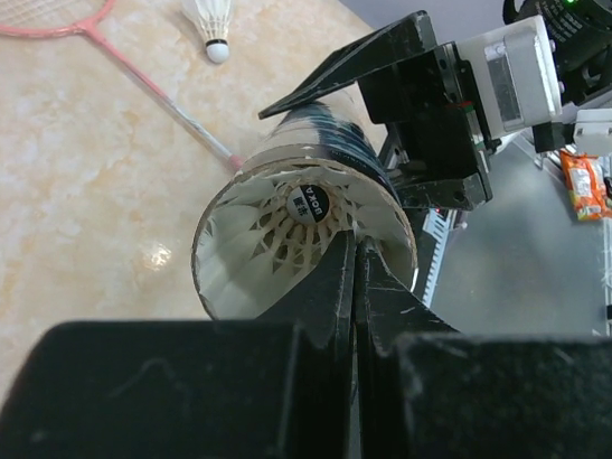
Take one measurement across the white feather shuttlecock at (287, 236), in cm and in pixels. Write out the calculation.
True span ≈ 6.0 cm
Edges: (192, 256), (398, 215)
Span in pixels = √((398 − 192)² + (256 − 215)²) = 210 px
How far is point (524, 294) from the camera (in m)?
0.691
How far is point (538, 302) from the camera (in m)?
0.702
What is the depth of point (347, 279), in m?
0.103
